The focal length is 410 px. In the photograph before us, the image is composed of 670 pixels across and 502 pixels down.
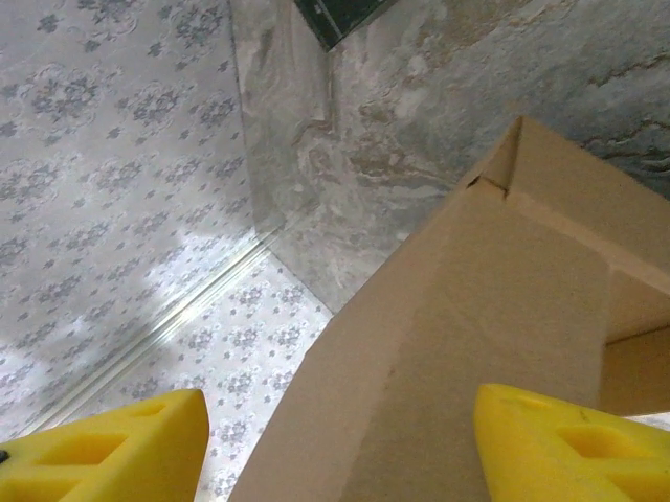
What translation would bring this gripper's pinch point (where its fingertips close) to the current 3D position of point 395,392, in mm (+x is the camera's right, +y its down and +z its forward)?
(14, 1, 11)

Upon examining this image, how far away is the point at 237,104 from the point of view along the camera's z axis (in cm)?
48.2

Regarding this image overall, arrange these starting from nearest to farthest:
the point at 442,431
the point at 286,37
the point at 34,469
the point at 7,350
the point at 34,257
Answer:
1. the point at 34,469
2. the point at 442,431
3. the point at 286,37
4. the point at 34,257
5. the point at 7,350

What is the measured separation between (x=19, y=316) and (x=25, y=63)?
316mm

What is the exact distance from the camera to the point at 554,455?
6.2 centimetres

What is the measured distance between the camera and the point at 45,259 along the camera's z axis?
1.411 ft

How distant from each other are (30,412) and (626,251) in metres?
0.838

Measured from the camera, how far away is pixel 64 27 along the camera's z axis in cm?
28.0

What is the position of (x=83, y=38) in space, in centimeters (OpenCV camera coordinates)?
(-18.4, -15.5, 29.3)

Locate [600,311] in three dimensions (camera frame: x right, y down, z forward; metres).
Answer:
(0.083, 0.019, 0.127)

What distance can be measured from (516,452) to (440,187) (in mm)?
271

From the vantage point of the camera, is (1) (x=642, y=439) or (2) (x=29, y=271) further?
(2) (x=29, y=271)

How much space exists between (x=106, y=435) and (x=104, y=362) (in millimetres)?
783

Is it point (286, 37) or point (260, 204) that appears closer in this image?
point (286, 37)

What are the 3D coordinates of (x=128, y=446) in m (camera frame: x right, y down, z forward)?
(-0.034, 0.032, 0.066)

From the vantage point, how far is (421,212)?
0.369 m

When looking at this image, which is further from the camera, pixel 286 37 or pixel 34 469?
pixel 286 37

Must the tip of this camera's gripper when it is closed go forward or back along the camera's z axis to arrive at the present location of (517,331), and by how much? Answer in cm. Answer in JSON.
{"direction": "forward", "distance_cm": 2.5}

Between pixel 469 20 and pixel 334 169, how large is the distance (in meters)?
0.229

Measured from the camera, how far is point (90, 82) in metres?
0.323

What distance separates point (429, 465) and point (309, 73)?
1.074 ft

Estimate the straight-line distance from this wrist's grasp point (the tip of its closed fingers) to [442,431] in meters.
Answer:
0.028

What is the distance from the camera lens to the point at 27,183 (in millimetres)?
347

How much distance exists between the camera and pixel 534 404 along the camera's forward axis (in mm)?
80

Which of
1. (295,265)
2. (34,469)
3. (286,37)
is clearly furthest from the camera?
(295,265)

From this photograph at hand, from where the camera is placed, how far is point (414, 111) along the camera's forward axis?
28.9 cm

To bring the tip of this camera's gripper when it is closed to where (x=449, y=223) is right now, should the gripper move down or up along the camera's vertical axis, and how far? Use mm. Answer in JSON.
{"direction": "up", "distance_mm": 45}
